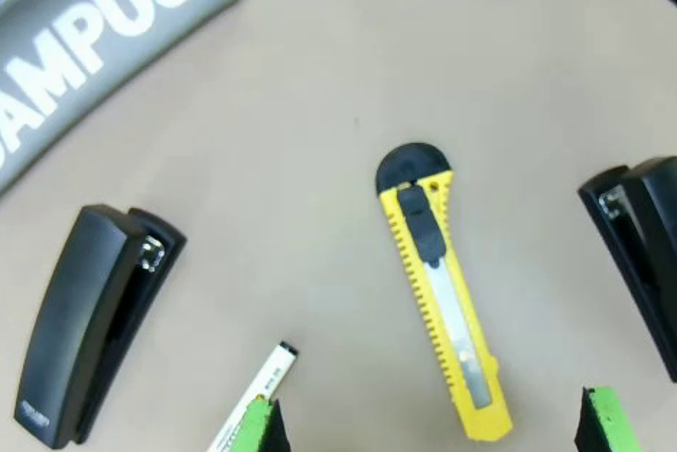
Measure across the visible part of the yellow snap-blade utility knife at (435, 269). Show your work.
Real span ~ 14.5 cm
Opposite edges: (405, 144), (476, 440)
Apparent span = sqrt((476 - 405)**2 + (440 - 144)**2) = 304 px
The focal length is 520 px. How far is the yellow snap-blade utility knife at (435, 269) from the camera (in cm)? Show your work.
Depth = focal length * real span / apparent span = 520 * 14.5 / 304 = 24.8 cm
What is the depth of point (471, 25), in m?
0.266
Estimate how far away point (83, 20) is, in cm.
20.3
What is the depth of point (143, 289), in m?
0.225
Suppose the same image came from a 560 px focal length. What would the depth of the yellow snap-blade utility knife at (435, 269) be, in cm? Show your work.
Depth = focal length * real span / apparent span = 560 * 14.5 / 304 = 26.7 cm
